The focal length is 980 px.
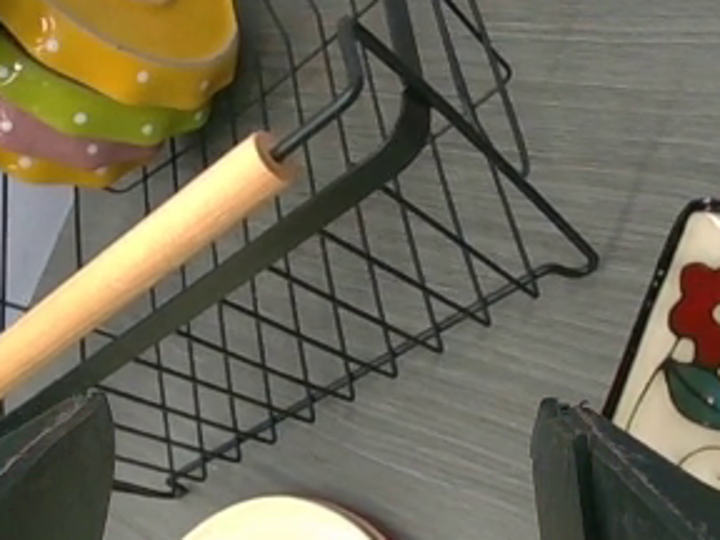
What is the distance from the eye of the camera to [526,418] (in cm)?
42.9

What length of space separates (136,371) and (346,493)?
202mm

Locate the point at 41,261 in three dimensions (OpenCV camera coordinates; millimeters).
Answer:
(-256, -7, 781)

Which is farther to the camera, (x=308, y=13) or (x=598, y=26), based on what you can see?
(x=308, y=13)

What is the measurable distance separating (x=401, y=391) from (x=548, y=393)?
3.17 inches

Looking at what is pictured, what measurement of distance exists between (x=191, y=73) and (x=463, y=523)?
302mm

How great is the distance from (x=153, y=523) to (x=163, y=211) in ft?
1.060

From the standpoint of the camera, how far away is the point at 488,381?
0.448 m

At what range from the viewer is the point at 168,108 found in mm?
581

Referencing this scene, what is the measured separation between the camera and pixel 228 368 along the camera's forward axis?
0.557 m

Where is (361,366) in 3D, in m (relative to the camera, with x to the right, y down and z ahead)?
(0.000, 0.049, 0.493)

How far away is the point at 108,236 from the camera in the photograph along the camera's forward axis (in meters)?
0.693

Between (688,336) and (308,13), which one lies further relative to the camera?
(308,13)

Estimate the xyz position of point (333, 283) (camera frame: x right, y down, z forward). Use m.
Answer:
(-0.014, 0.008, 0.527)

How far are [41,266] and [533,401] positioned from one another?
1.593ft

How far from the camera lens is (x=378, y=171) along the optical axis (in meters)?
0.316

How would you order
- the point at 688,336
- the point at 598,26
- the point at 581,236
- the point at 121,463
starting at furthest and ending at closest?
the point at 121,463, the point at 598,26, the point at 581,236, the point at 688,336

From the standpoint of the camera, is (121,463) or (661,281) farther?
(121,463)

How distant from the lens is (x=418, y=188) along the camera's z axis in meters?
0.517

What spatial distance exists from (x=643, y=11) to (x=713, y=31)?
0.130 feet

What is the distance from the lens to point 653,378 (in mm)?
348

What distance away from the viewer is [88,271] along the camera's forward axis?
0.293 meters

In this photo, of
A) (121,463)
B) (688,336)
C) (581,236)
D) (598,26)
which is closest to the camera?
(688,336)
